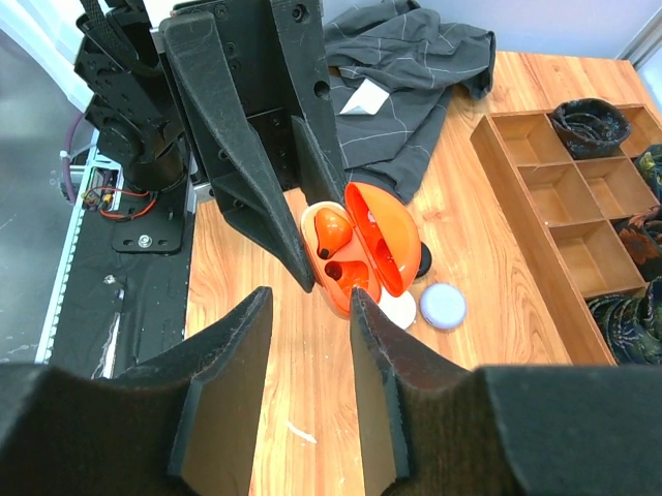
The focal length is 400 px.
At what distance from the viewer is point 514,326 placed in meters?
0.443

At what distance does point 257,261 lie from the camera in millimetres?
438

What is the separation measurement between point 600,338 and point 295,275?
364 mm

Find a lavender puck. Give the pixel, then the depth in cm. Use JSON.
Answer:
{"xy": [444, 306], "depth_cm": 42.1}

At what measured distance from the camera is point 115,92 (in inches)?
11.64

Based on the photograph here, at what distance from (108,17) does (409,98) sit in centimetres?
37.6

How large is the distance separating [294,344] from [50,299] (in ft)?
0.797

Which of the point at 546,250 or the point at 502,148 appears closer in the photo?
the point at 546,250

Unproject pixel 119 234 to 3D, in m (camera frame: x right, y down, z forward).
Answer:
(-0.221, -0.012, 0.424)

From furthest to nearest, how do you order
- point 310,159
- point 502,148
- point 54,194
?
point 502,148
point 54,194
point 310,159

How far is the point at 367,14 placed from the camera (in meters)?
0.560

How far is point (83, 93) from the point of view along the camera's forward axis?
1.081ft

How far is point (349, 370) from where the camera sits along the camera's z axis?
0.398 m

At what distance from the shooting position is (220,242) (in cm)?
44.3

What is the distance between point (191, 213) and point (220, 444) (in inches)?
15.94

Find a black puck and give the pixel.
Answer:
(424,262)

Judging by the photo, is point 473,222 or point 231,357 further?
point 473,222

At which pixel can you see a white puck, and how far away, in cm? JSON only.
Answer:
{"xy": [395, 308], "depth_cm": 41.3}

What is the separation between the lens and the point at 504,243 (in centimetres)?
49.1

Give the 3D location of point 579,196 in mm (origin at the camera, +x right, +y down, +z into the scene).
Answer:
(315, -61, 499)
